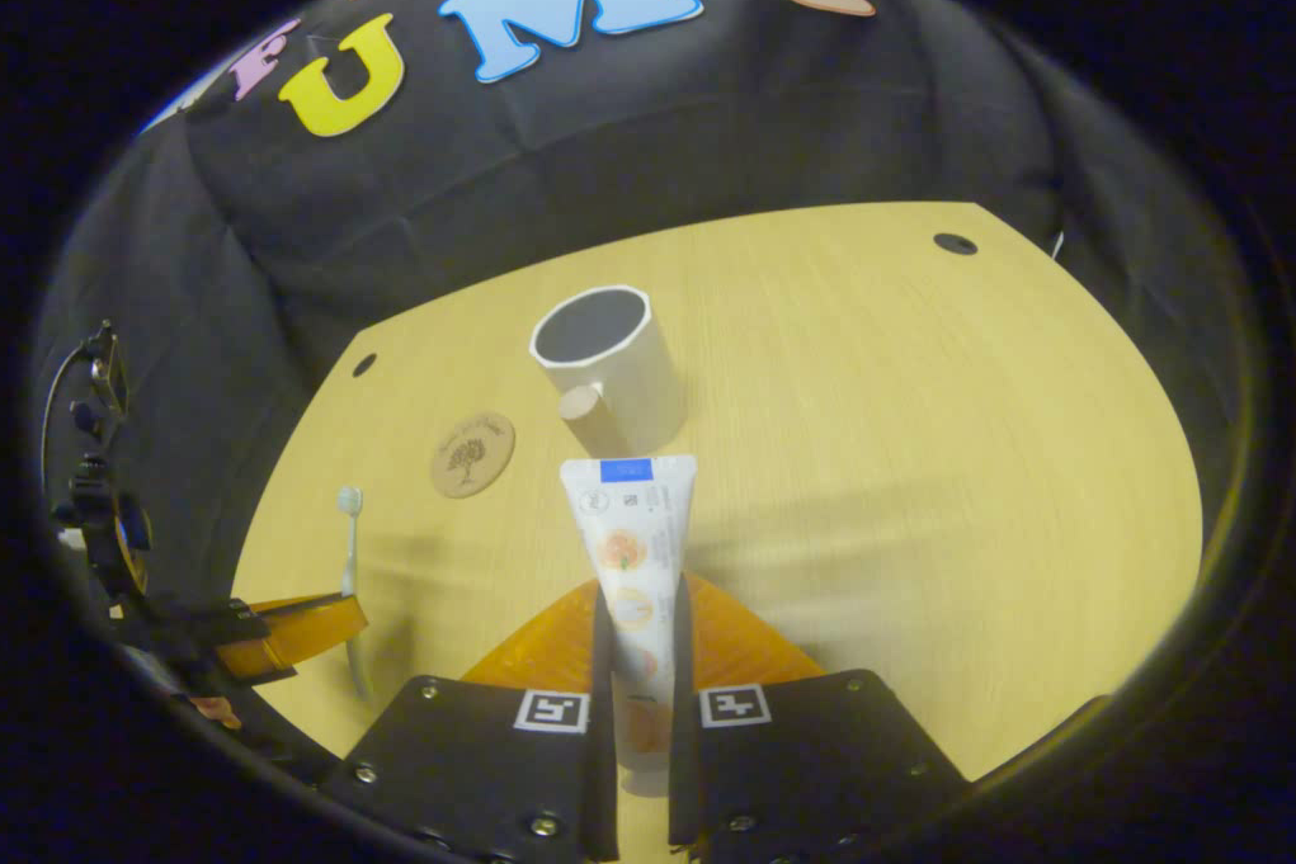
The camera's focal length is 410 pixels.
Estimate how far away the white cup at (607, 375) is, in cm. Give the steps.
Actual span: about 6.8 cm
Edges: (560, 392), (667, 354)
Span in pixels = sqrt((667 - 560)^2 + (392 - 354)^2) = 114 px
Depth = focal length * actual span / span in pixels = 410 * 6.8 / 114 = 24.5 cm
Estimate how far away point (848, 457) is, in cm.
23.2
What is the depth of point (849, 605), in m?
0.175
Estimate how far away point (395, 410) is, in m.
0.425
